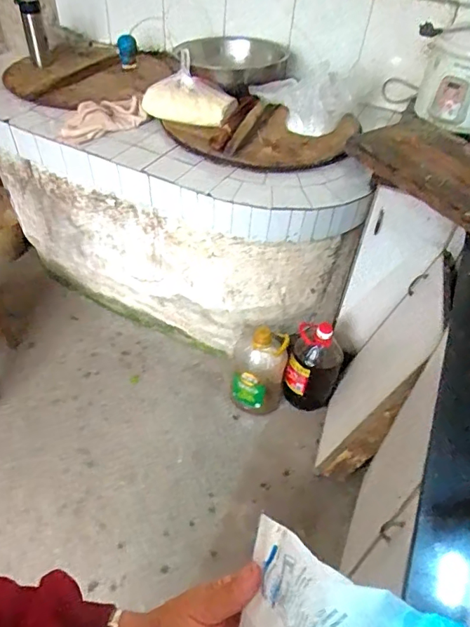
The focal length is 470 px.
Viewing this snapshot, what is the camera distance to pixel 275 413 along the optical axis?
159.3 cm

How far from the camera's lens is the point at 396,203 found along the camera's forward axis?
3.939 ft

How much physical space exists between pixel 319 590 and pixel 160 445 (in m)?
1.265

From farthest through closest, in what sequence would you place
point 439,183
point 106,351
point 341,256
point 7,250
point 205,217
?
point 7,250
point 106,351
point 341,256
point 205,217
point 439,183

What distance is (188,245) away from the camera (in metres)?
1.361

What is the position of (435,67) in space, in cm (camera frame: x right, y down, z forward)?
(53.1, -65.2, 124.1)

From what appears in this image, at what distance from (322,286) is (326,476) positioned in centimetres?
57.8

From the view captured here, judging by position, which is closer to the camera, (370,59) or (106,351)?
(370,59)

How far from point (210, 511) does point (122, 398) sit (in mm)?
475

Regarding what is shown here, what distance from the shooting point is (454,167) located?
1095 millimetres

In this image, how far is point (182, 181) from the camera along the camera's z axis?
1164mm

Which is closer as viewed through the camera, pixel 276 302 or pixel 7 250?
pixel 276 302

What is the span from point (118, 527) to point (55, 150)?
107.2 cm

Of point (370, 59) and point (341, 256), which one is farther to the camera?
point (370, 59)

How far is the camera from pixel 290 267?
1.331m

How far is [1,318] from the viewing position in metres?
1.684

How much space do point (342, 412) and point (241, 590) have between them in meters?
1.224

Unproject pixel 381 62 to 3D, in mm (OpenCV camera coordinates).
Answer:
(493, -842, 1573)

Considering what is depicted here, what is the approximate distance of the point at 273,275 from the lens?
1348mm

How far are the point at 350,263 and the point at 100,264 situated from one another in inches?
33.71

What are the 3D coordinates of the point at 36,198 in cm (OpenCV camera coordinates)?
(-67.7, -39.0, 159.4)

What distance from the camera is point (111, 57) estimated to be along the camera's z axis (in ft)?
5.247

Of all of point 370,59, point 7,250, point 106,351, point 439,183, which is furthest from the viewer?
point 7,250
